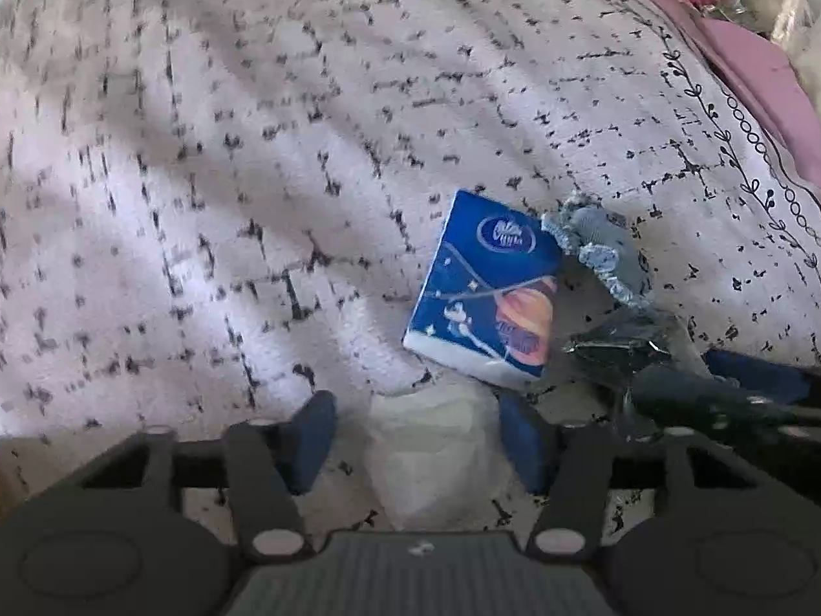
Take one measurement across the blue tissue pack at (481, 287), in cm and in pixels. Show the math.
True size ~ 5.0 cm
Edge pixels: (430, 269), (552, 313)
Size in the image = sqrt((552 - 430)**2 + (313 - 269)**2) = 130 px
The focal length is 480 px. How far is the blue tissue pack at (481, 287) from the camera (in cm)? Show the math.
Distance = focal length * true size / size in the image = 480 * 5.0 / 130 = 18.5 cm
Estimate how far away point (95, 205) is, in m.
0.185
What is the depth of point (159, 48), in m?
0.230
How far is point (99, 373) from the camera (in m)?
0.153
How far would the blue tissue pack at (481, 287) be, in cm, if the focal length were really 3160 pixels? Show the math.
Distance = focal length * true size / size in the image = 3160 * 5.0 / 130 = 121.5 cm
